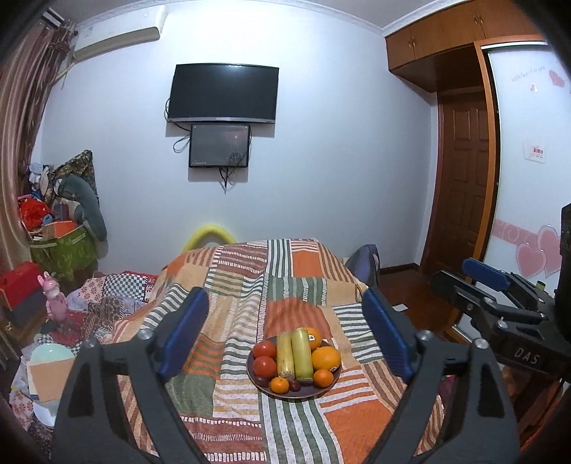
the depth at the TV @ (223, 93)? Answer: Around 1.20 m.
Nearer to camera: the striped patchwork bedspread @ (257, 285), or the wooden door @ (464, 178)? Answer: Going with the striped patchwork bedspread.
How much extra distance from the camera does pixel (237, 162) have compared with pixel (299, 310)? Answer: Roughly 0.75 m.
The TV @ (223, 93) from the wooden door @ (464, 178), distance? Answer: Around 2.16 m, point to point.
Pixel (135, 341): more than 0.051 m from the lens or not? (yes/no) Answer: Yes.
